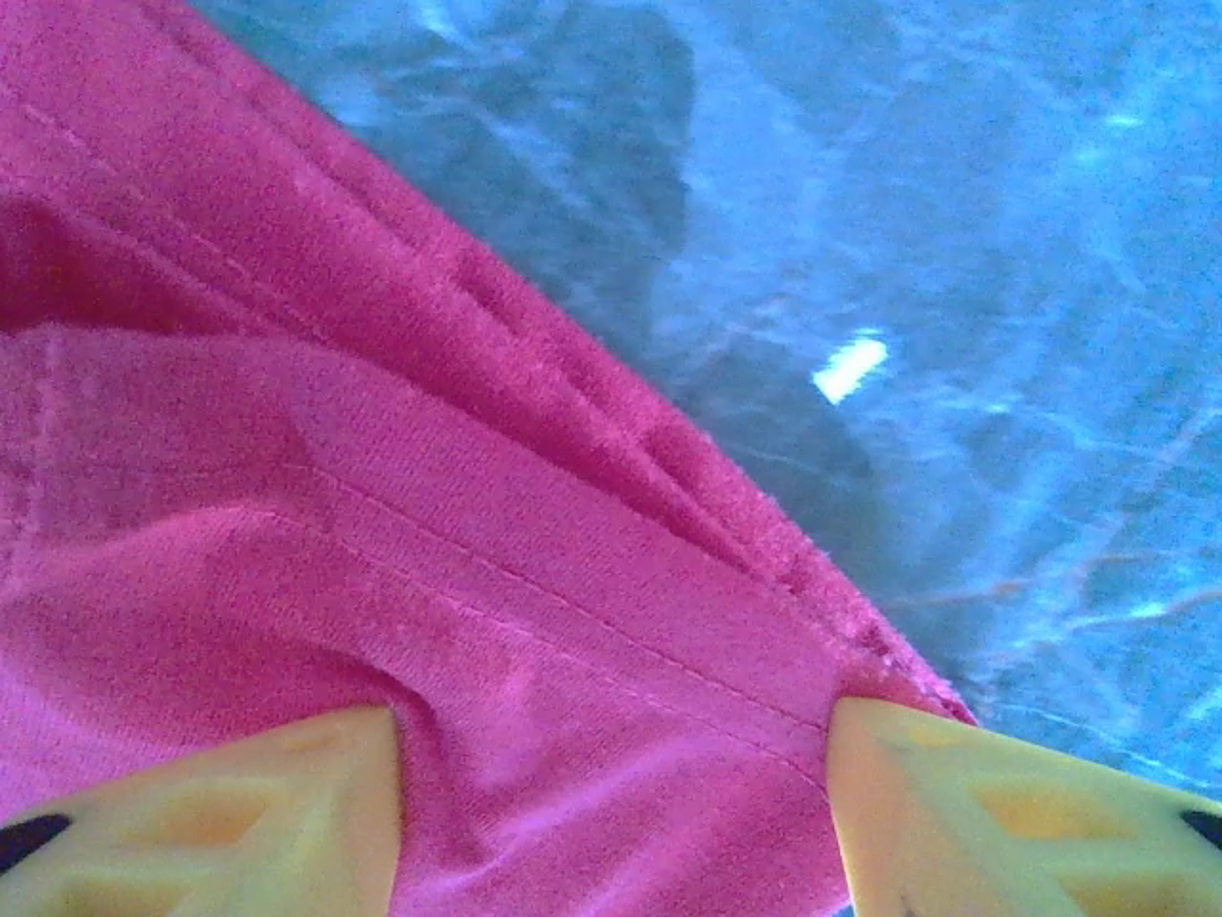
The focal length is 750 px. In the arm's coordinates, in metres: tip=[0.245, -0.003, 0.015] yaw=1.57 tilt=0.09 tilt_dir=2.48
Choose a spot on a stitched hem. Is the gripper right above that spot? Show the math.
Stitched hem: pixel (631, 518)
Going straight down, the gripper lands at: (621, 733)
Gap right in the image ≈ 0.001 m
Gap up in the image ≈ 0.030 m
Image right, in the arm's axes = (cos(yaw), sin(yaw)) = (cos(1.57), sin(1.57)) = (0.001, 1.000)
Image up, in the arm's axes = (-sin(yaw), cos(yaw)) = (-1.000, 0.001)
Move = gap right × image right + gap up × image up = 0.001 × (0.001, 1.000) + 0.030 × (-1.000, 0.001) = (-0.030, 0.001) m
New position = tip + move = (0.245, -0.003) + (-0.030, 0.001) = (0.215, -0.002) m
Distance to move = √((-0.030)² + 0.001²) = 0.030 m
Lined up (within 0.02 m)? 0.030 ≥ 0.02, so no
